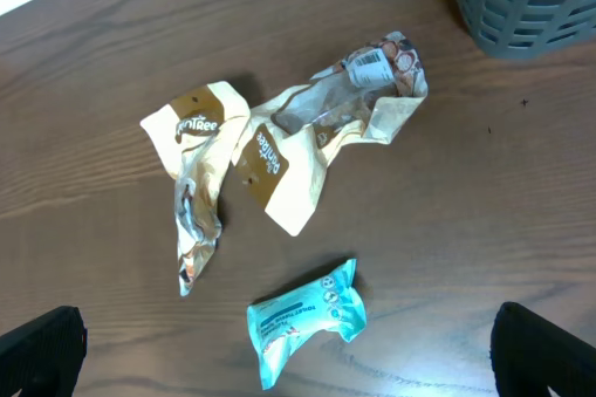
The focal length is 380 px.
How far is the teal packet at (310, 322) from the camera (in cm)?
35.4
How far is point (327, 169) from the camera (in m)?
0.400
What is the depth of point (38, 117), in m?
0.569
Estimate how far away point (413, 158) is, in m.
0.373
